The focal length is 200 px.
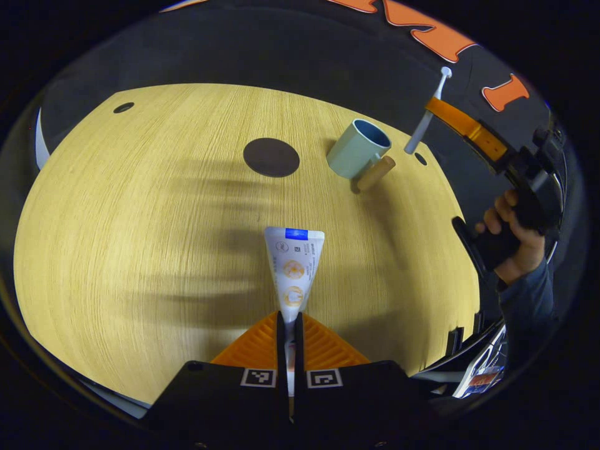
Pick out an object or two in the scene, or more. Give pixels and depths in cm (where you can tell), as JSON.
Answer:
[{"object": "dark round coaster", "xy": [271, 157], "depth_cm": 32.2}, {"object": "wooden desktop", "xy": [139, 237], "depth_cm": 20.0}, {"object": "white toothpaste tube", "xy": [293, 269], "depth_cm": 13.6}, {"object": "white toothbrush", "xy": [419, 134]}, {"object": "pale blue cup", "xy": [357, 149], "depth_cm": 29.6}]

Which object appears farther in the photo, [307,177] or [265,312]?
[307,177]

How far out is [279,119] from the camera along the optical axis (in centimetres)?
38.9

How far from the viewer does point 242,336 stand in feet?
0.33

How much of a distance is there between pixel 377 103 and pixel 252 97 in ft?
1.20

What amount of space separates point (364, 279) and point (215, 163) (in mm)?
311

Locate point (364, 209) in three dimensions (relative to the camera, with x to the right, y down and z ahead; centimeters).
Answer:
(11.4, -3.1, 34.1)

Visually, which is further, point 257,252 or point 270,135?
point 270,135

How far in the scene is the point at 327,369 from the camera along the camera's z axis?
2.55 inches

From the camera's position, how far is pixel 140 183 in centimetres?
23.2

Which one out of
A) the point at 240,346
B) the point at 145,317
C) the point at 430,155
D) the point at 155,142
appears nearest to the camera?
the point at 240,346

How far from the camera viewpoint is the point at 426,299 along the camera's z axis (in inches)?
12.04

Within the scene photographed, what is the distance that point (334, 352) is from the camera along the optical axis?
8.5cm

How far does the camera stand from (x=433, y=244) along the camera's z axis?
0.37 metres

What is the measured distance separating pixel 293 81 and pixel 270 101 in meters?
0.11

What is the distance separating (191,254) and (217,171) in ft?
0.50

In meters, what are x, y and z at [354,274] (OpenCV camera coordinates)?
(0.080, 0.082, 0.278)

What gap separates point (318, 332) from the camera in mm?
109
